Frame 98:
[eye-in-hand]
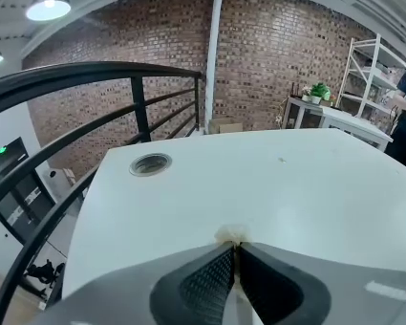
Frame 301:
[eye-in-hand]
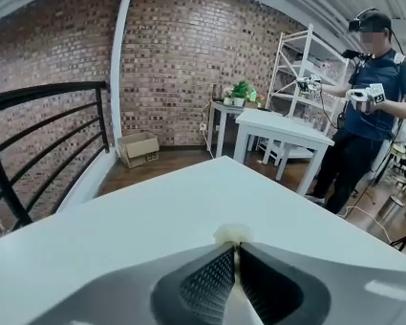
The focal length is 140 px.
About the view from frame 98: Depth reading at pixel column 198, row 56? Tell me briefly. 1.93 m from the camera.
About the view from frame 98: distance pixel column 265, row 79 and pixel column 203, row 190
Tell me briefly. About 2.34 m.
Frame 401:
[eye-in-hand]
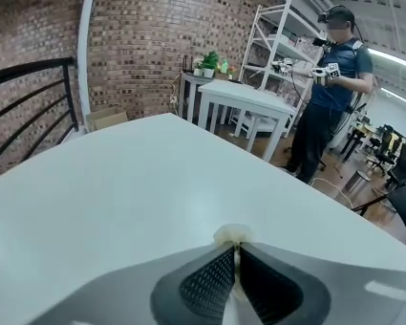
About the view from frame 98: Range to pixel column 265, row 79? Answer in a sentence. Its depth is about 1.90 m.
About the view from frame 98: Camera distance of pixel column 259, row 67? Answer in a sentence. It's about 1.83 m away.
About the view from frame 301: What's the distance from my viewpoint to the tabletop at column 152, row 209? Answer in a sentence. Its depth is about 0.17 m.
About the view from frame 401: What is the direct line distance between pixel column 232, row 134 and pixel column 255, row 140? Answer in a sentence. They're about 0.37 m apart.
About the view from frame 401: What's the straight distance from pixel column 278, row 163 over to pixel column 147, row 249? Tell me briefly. Straight line: 1.93 m.
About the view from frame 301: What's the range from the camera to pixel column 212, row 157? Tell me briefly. Depth: 2.06 m.
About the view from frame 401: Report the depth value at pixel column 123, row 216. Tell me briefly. Approximately 0.13 m.
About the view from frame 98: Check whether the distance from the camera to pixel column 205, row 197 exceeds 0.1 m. yes
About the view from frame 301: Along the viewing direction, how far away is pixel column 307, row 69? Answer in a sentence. The camera is 1.36 m from pixel column 307, row 69.
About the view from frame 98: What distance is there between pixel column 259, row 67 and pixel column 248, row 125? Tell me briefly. Somewhere around 0.94 m.
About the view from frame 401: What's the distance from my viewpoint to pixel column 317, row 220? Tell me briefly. About 0.14 m.
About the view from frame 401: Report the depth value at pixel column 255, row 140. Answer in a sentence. It's about 2.13 m away.
